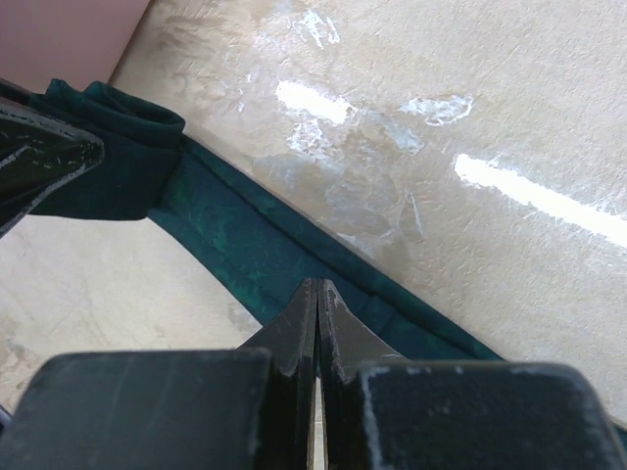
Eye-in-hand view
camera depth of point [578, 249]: 16.3 centimeters
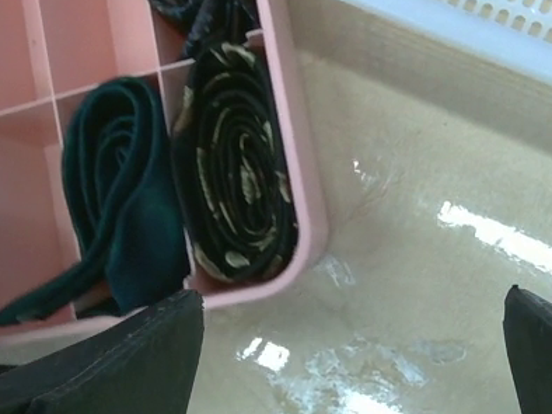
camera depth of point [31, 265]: 32.9 centimeters
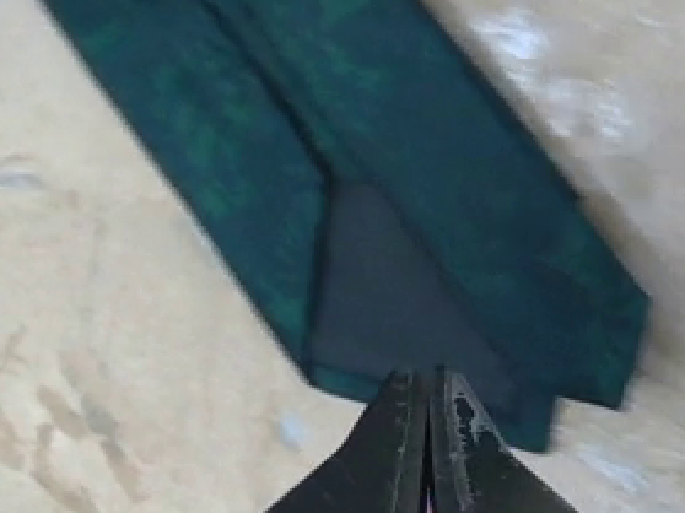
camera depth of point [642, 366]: 19.3 centimeters
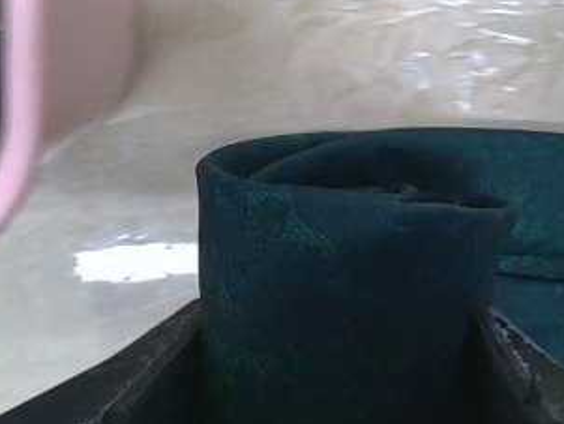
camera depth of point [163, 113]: 19.1 centimeters
